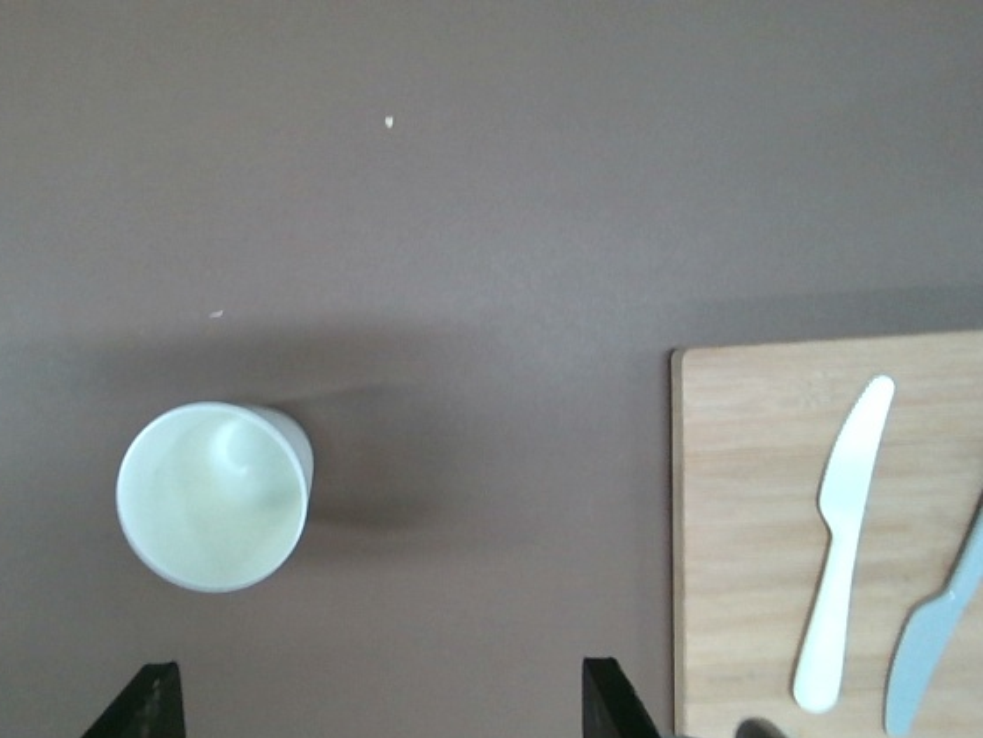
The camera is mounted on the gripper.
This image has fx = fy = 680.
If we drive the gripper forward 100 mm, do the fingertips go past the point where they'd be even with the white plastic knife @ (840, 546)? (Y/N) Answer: N
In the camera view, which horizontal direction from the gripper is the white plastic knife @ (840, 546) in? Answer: Right
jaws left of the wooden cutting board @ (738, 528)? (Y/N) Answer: Y
